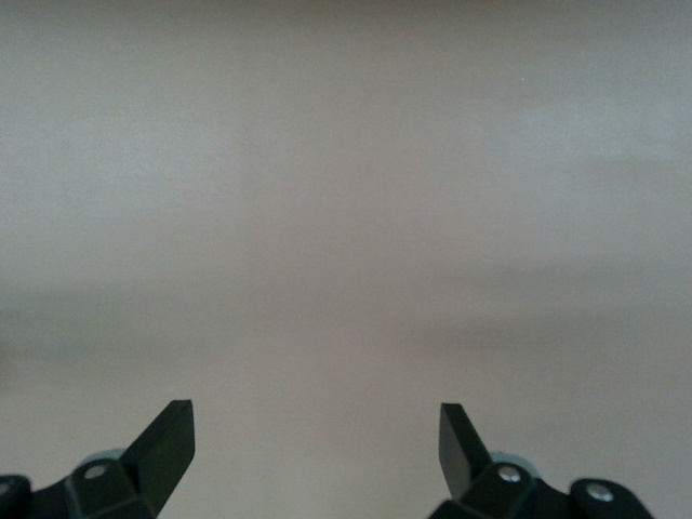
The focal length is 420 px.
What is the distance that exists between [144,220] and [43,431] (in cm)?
33.8

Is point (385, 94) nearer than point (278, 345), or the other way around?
point (385, 94)

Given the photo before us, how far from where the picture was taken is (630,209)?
53.7 centimetres

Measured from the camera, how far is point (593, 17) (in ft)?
1.636

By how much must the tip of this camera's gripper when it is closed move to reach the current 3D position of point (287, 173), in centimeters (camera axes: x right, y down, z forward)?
(-6.7, -17.0, 36.1)

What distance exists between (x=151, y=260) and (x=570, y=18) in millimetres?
599

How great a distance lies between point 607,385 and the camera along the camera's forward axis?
577 millimetres

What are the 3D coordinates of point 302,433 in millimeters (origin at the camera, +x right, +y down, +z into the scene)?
(-65, 241, 585)

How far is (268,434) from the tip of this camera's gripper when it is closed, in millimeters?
470

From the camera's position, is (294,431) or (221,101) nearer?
(221,101)

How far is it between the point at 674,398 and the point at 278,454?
56.2cm

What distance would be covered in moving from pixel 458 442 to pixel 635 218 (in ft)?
1.807

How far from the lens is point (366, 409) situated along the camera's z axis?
580 mm

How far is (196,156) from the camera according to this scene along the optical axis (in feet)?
1.708

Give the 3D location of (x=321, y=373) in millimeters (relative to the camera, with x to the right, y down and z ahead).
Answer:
(-37, 153, 570)

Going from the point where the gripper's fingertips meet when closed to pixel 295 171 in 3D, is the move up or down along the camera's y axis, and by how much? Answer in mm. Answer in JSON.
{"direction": "up", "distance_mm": 172}

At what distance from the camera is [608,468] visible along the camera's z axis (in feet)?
1.967

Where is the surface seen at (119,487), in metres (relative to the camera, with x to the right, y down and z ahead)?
(-0.057, 0.056, 0.103)

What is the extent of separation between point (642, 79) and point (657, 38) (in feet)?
0.158

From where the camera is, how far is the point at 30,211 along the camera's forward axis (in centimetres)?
53.0

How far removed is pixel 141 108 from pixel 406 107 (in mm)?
326

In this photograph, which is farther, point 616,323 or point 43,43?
point 616,323

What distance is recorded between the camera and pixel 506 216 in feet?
1.762

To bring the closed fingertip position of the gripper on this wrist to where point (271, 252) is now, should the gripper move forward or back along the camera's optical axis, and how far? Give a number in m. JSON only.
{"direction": "forward", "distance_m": 0.378}

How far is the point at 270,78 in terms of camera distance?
506 mm
